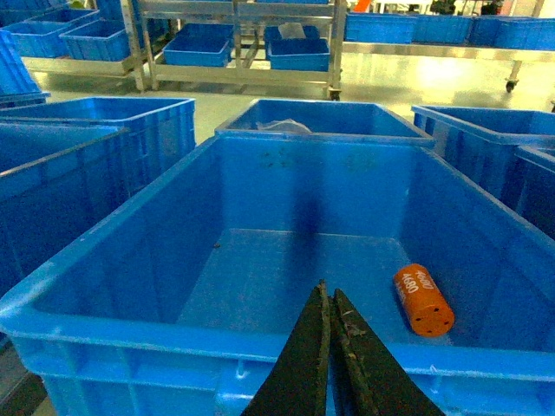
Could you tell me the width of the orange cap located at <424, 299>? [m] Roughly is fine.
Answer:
Just about 0.04 m.
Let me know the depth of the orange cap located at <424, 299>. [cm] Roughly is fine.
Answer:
Looks like 36 cm.
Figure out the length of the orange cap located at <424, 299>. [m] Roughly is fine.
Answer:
Maybe 0.08 m.
